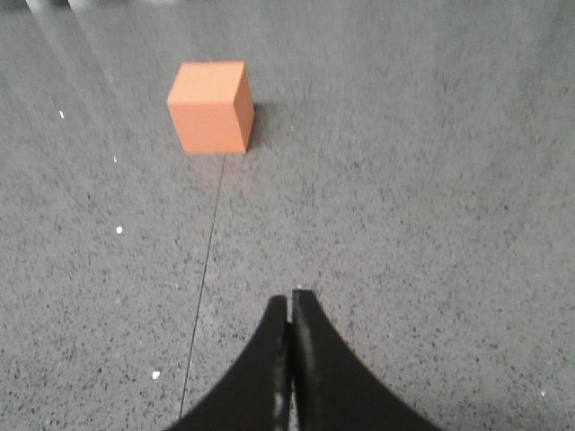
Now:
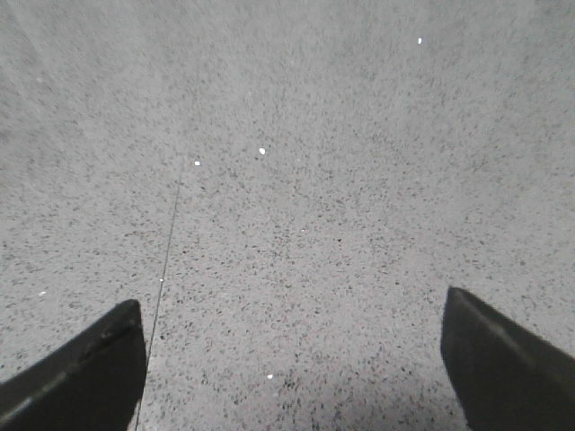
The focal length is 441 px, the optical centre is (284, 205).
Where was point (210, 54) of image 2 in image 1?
[250, 58]
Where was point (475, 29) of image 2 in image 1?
[477, 33]
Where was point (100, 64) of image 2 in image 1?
[159, 68]
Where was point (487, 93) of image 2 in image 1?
[484, 84]
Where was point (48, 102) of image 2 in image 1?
[119, 98]
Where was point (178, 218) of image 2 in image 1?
[226, 181]
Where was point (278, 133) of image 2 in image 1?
[307, 118]
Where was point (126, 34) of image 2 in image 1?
[180, 44]
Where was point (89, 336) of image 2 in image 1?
on the gripper
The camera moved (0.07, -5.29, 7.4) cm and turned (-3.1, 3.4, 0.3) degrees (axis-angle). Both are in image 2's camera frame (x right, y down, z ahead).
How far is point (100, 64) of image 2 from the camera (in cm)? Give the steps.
In image 1: (159, 68)
Lens distortion: small
Without the rotation = (159, 68) rotated by (3.1, -3.4, -0.3) degrees = (127, 39)
Parallax in x = 127 - 100 = 27 px
Pixels from centre = 127 - 284 = -157 px
Depth = (focal length * move right - pixels from centre * move ahead) / parallax = (441 * 0.07 - (-157) * 7.4) / 27 = (30.87 - (-1161.8)) / 27 = 1192.67 / 27 = 44.2 cm
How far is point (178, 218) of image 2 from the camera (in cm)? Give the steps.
In image 1: (226, 181)
Lens distortion: small
Without the rotation = (226, 181) rotated by (3.1, -3.4, -0.3) degrees = (199, 157)
Parallax in y = 157 - 218 = -61 px
Pixels from centre = 157 - 205 = -48 px
Depth = (focal length * move down - pixels from centre * move ahead) / parallax = (441 * (-5.29) - (-48) * 7.4) / (-61) = (-2332.89 - (-355.2)) / (-61) = -1977.69 / (-61) = 32.4 cm
